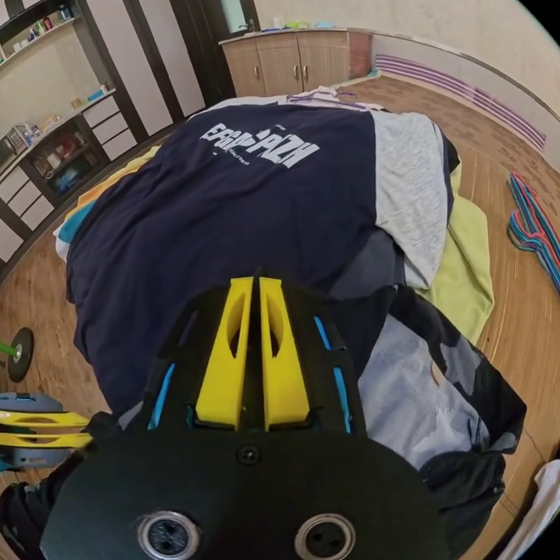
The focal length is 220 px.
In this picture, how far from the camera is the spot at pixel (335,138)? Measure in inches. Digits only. 10.9
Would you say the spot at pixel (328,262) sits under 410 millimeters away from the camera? yes
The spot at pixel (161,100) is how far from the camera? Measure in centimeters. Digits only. 168.4
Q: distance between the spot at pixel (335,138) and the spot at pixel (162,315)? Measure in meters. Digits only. 0.329
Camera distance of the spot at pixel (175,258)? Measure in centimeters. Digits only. 23.2
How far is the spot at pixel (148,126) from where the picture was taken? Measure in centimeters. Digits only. 177.7
